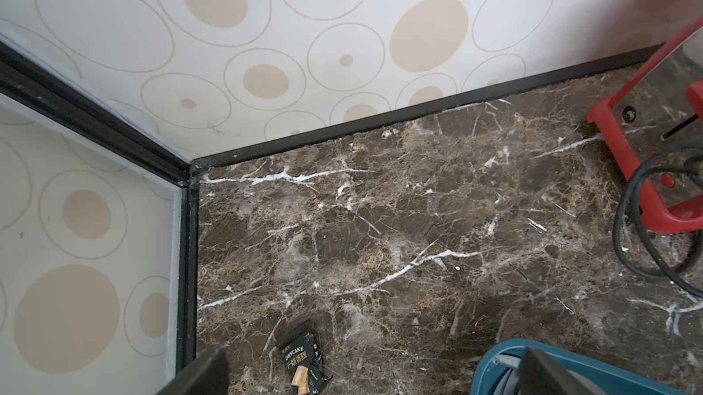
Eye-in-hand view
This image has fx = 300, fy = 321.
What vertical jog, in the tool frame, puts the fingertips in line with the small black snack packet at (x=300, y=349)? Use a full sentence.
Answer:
The gripper's vertical error to the small black snack packet at (x=300, y=349), expressed in its own frame, is 0.225 meters down.
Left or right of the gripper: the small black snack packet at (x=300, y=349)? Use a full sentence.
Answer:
With respect to the fingers, the small black snack packet at (x=300, y=349) is located on the left.
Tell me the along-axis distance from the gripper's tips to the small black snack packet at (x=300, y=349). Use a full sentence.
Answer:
Along the gripper's pointing direction, the small black snack packet at (x=300, y=349) lies ahead of the fingertips by 0.176 meters.
